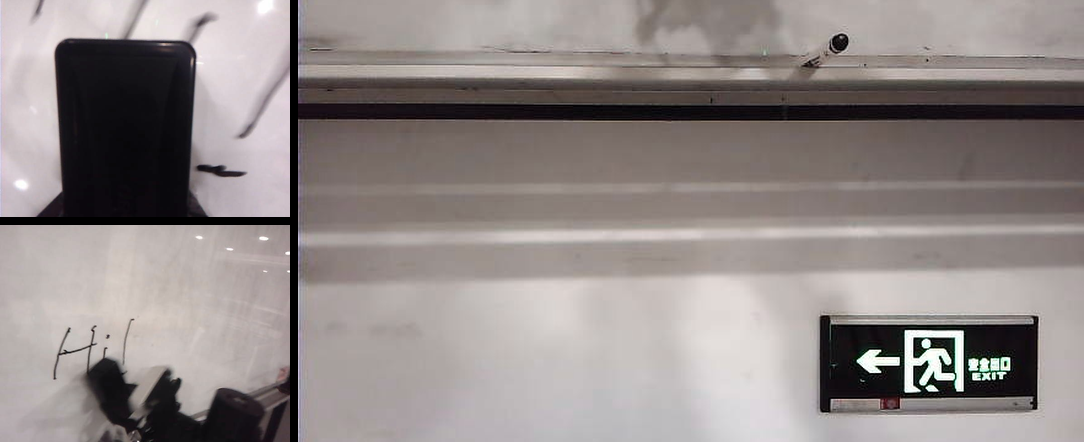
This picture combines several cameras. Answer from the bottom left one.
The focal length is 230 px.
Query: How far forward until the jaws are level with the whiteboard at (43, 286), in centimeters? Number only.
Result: 22.4
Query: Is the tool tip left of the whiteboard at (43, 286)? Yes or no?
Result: No
